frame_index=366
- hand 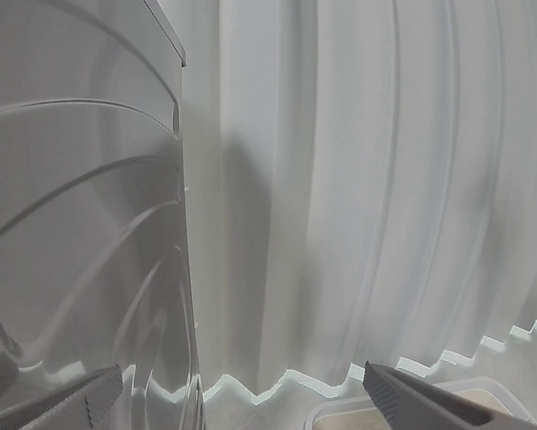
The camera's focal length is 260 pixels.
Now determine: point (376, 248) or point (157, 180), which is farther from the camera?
point (376, 248)
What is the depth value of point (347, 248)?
roughly 60.4cm
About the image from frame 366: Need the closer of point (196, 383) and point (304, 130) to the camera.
point (196, 383)
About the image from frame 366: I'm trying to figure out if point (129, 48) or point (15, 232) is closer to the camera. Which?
point (15, 232)
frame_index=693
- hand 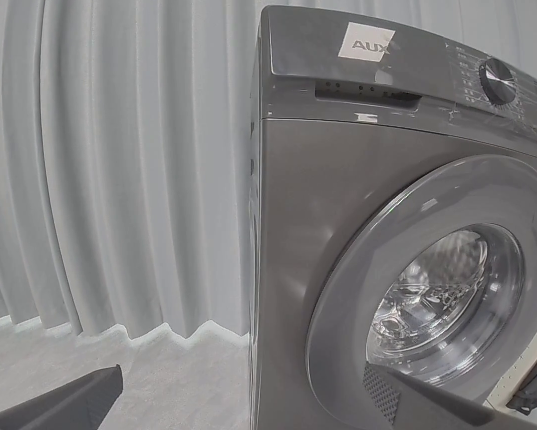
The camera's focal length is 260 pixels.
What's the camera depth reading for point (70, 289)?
roughly 74.3cm
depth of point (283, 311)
roughly 31.1cm
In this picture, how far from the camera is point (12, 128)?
roughly 60.7cm
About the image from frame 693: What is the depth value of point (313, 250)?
roughly 29.4cm
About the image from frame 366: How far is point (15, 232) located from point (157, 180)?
roughly 17.0cm
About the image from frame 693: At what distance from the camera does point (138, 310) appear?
roughly 84.3cm
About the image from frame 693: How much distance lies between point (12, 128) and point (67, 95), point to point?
roughly 24.2cm
